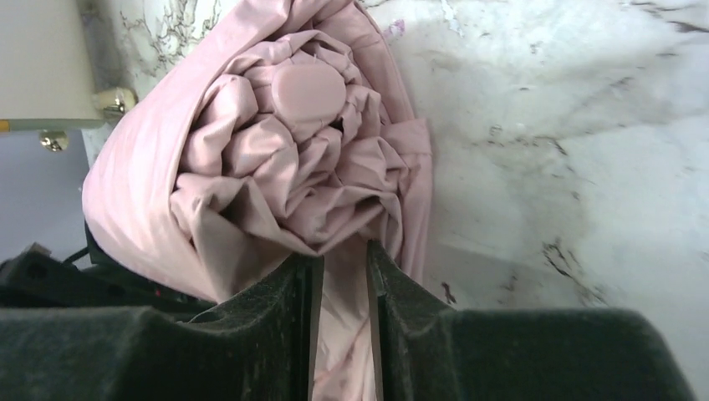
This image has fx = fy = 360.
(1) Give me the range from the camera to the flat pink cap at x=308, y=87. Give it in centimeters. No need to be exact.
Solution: 11
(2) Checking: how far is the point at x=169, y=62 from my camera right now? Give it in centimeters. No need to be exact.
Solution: 27
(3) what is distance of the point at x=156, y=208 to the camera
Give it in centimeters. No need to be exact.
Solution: 11
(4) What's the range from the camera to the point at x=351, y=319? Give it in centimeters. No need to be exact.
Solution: 15
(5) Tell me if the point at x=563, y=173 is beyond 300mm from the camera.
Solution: no
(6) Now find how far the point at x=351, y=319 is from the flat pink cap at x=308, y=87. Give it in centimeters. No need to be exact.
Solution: 10
